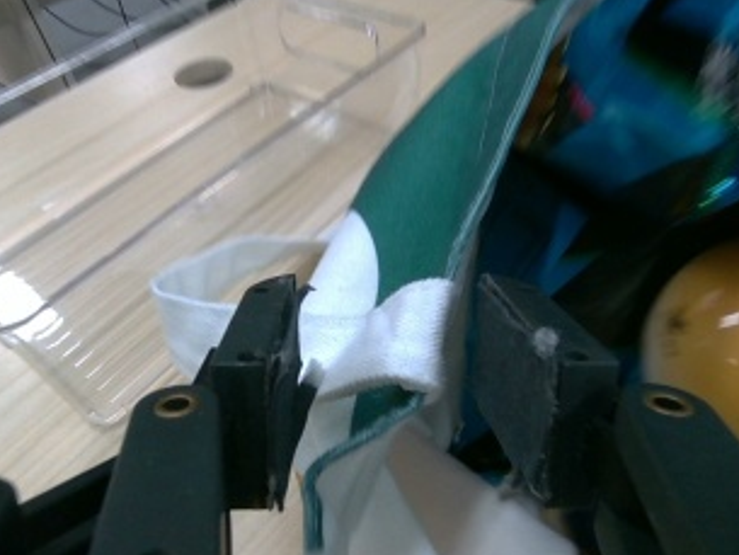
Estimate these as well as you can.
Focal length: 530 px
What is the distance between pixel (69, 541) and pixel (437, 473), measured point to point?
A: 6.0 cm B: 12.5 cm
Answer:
B: 12.5 cm
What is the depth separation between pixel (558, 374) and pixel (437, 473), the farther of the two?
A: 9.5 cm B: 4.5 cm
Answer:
A: 9.5 cm
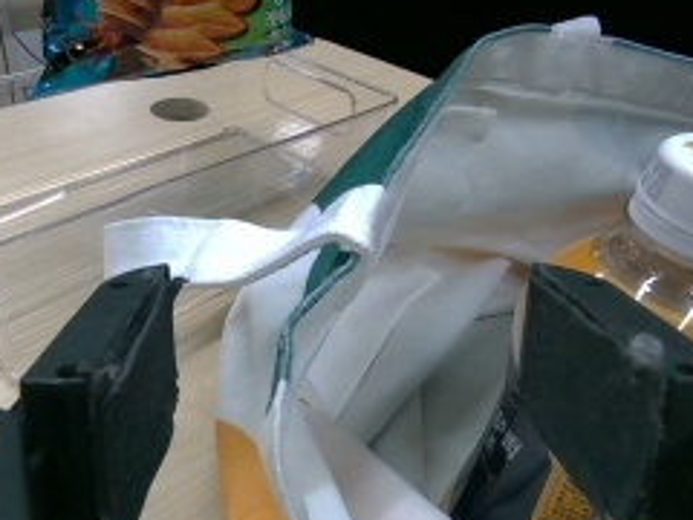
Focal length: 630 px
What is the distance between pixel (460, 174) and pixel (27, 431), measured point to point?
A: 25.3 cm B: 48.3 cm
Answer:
A: 25.3 cm
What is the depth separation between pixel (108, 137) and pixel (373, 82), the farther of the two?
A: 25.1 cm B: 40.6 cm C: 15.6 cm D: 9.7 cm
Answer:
C: 15.6 cm
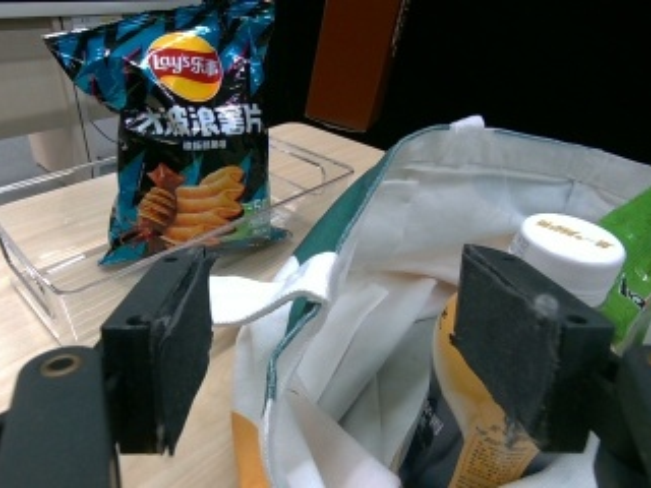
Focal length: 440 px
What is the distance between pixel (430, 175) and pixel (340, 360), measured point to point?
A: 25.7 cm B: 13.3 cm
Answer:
B: 13.3 cm
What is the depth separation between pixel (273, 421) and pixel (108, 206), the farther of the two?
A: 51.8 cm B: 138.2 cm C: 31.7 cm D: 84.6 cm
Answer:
C: 31.7 cm
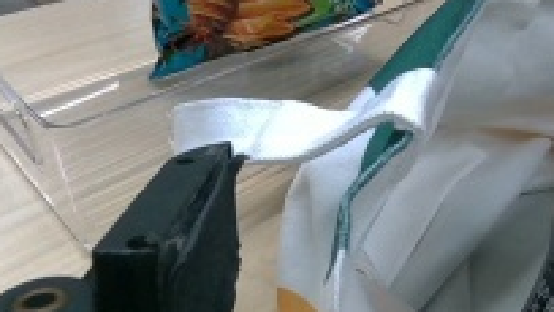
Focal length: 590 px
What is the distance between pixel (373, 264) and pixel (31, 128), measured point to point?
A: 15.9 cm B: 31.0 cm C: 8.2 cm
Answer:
A: 15.9 cm
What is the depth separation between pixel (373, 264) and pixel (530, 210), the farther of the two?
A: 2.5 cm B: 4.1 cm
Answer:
B: 4.1 cm
